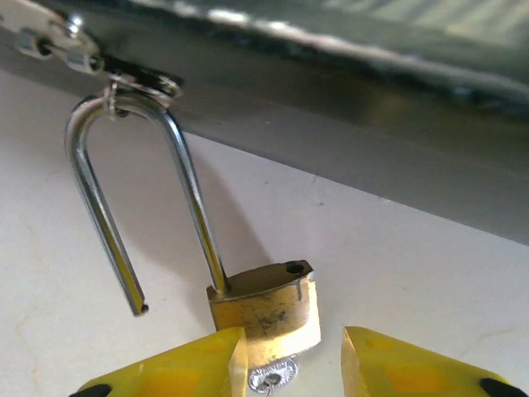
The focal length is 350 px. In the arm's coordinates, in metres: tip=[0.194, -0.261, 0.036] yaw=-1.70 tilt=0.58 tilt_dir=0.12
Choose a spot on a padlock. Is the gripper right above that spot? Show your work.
Padlock: pixel (270, 300)
Going straight down, the gripper lands at: (297, 339)
Offset right in the image ≈ -0.007 m
Offset up in the image ≈ 0.012 m
Image right, in the arm's axes = (cos(yaw), sin(yaw)) = (cos(-1.70), sin(-1.70)) = (-0.129, -0.992)
Image up, in the arm's axes = (-sin(yaw), cos(yaw)) = (0.992, -0.129)
Move = offset right × image right + offset up × image up = -0.007 × (-0.129, -0.992) + 0.012 × (0.992, -0.129) = (0.013, 0.005) m
Target = tip + move = (0.194, -0.261) + (0.013, 0.005) = (0.207, -0.256) m
Distance to move = √(0.013² + 0.005²) = 0.014 m
Lined up (within 0.02 m)? 0.014 < 0.02, so yes
